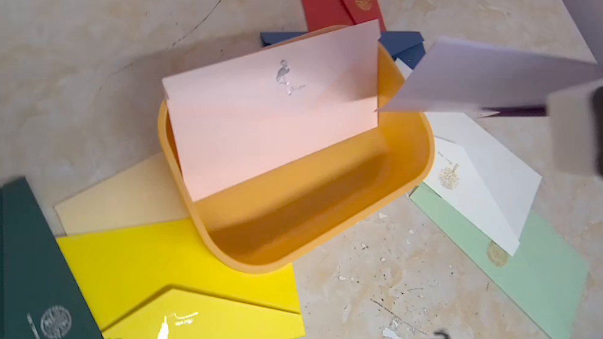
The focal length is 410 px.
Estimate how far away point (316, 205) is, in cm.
40.1
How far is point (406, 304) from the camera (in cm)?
39.9
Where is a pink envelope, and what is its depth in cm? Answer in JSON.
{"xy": [266, 107], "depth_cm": 35.4}
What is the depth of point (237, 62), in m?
0.335
